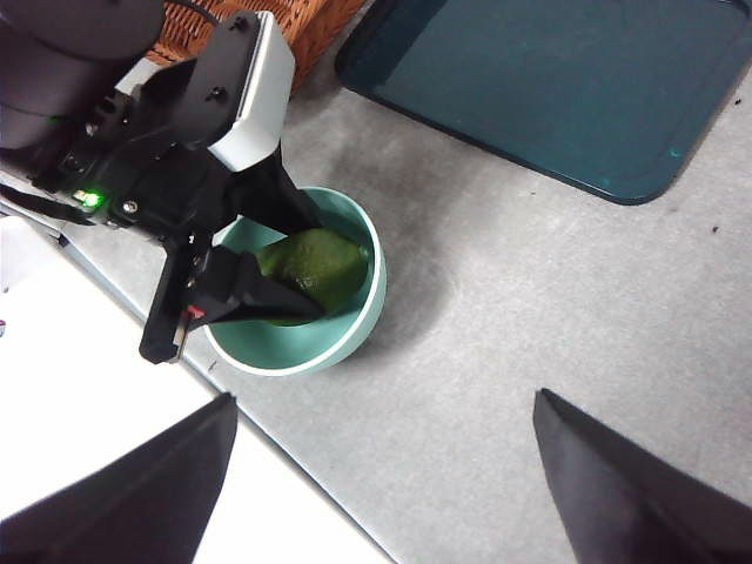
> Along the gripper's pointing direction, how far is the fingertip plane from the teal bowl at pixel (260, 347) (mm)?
Around 187 mm forward.
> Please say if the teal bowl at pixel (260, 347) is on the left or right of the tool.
It's left for the teal bowl at pixel (260, 347).
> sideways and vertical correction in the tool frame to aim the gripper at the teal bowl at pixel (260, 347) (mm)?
Go 78 mm left and 85 mm down.
